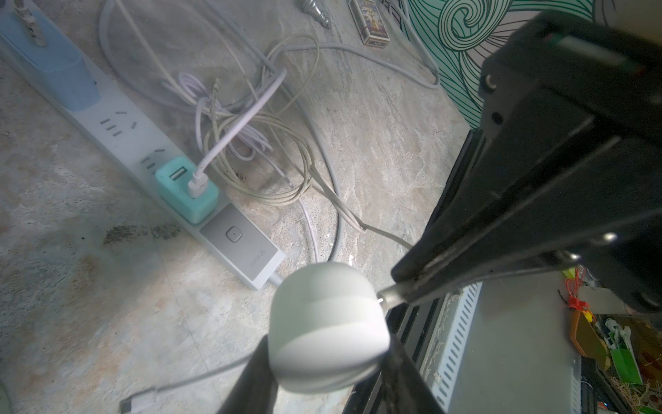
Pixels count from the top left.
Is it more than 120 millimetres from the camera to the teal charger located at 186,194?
yes

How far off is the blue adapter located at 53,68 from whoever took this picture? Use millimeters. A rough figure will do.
Estimated at 159 millimetres.

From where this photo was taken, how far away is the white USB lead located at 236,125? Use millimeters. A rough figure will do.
Looks like 154 millimetres.

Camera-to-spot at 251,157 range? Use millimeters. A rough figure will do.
Depth: 281 millimetres.

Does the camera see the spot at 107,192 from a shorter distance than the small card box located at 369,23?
yes

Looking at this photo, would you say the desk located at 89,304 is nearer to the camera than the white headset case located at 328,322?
no

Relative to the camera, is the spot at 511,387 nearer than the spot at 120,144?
no

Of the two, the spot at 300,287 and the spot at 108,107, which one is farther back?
The spot at 108,107 is the farther one.

